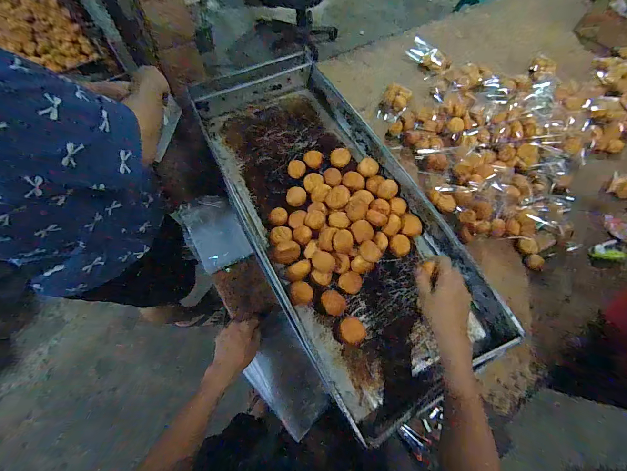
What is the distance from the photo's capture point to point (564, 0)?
4.114 feet

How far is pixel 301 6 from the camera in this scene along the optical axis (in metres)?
2.242

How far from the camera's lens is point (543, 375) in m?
0.680

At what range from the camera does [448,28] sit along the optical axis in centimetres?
131.0

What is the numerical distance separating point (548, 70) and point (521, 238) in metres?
0.772

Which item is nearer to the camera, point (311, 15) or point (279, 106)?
point (279, 106)

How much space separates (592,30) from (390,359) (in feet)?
5.429

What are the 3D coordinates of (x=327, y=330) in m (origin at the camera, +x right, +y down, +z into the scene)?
(0.028, 0.191, 0.586)

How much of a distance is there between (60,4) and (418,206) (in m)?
1.758

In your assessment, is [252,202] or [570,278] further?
[570,278]

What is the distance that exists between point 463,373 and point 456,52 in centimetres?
139.4

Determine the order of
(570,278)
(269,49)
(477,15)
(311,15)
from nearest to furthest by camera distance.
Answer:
(570,278)
(477,15)
(311,15)
(269,49)

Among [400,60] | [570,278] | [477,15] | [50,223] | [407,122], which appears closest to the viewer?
[50,223]

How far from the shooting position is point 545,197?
33.19 inches

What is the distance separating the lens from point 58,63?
1068 millimetres

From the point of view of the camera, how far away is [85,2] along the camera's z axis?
151.3cm

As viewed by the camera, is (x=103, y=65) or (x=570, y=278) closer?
(x=570, y=278)

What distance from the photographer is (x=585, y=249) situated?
2.666 ft

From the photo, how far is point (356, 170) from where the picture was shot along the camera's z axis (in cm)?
73.5

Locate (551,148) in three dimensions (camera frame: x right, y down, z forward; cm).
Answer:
(71.1, -25.9, 86.7)

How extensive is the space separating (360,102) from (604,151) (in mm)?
801

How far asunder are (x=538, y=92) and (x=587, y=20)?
2.099 ft

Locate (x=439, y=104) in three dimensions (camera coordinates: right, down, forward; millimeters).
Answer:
(429, -448, 993)
